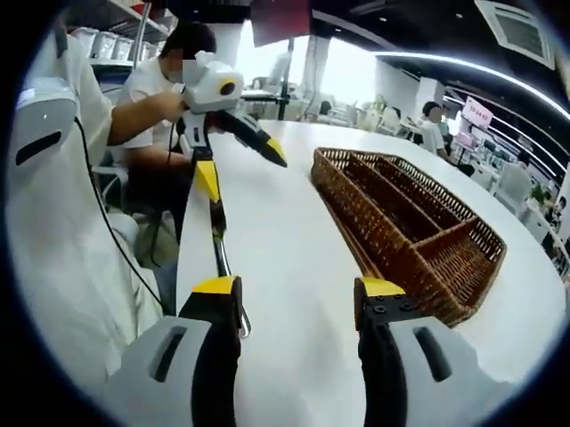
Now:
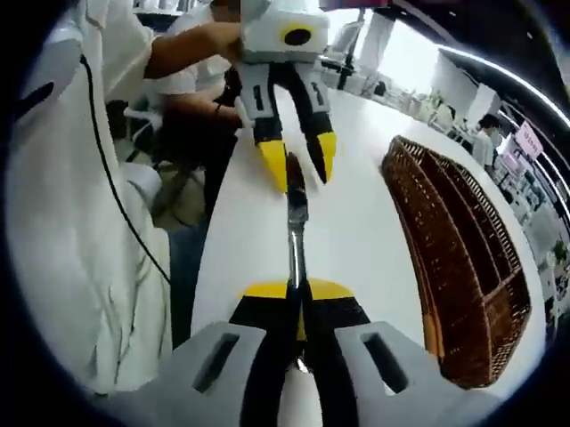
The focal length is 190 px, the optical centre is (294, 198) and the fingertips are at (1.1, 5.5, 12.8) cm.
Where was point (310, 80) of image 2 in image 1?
[240, 115]
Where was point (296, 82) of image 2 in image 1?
[230, 118]
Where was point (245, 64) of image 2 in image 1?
[190, 112]
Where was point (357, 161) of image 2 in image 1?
[288, 177]
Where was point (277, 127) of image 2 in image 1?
[209, 153]
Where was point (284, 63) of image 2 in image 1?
[217, 111]
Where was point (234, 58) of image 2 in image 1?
[181, 110]
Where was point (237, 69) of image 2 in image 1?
[183, 117]
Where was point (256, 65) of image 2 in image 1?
[197, 115]
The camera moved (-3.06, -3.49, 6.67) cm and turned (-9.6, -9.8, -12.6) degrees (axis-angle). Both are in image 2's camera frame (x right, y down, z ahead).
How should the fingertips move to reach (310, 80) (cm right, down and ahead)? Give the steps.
Match in image 1: (240, 115)
Lens distortion: too large to triangulate
Depth by eye ≈ 16.3 cm
Right of the camera ≈ 1.6 cm
Down from the camera ≈ -11.8 cm
From the fingertips = (right, down, depth) − fingertips = (1.6, -11.8, 16.3) − (1.1, 5.5, 12.8) = (0.5, -17.3, 3.5) cm
Between the fingers? no
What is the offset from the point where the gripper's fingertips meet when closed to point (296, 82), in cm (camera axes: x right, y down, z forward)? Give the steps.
Match in image 1: (230, 118)
Lens distortion: too large to triangulate
Depth by eye ≈ 16.8 cm
Right of the camera ≈ 0.1 cm
Down from the camera ≈ -11.9 cm
From the fingertips = (right, down, depth) − fingertips = (0.1, -11.9, 16.8) − (1.1, 5.5, 12.8) = (-1.0, -17.4, 4.0) cm
Between the fingers? no
